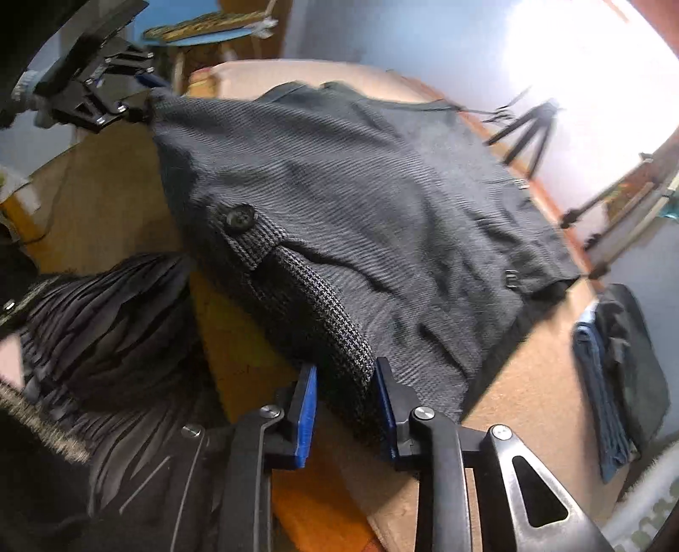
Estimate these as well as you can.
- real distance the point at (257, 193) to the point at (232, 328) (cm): 8.9
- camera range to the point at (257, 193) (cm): 15.9
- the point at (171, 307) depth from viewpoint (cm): 15.6
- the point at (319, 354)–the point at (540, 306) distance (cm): 22.7
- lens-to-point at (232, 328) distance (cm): 14.2
